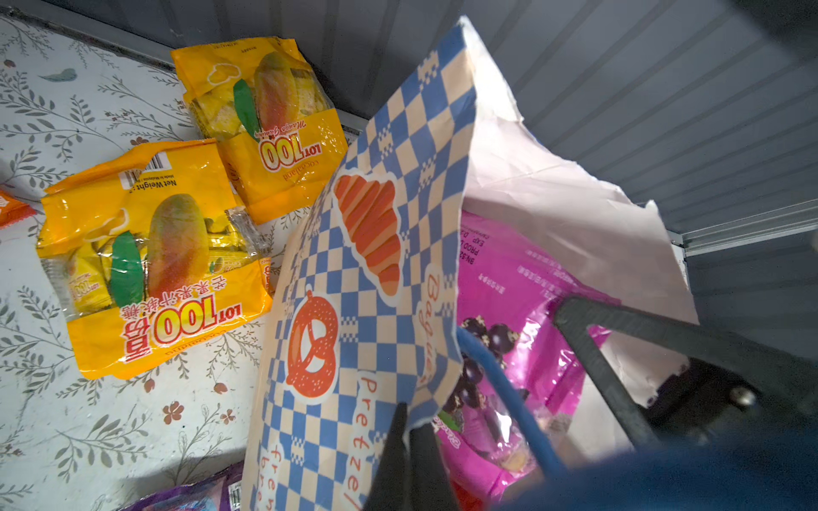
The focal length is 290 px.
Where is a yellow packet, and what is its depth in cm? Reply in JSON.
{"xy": [126, 251], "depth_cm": 22.6}
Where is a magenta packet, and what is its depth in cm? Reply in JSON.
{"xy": [515, 286], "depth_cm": 16.7}
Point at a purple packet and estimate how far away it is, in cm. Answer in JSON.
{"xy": [214, 494], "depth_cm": 23.9}
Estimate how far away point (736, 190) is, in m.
0.49
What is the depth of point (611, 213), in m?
0.18
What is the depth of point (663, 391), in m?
0.14
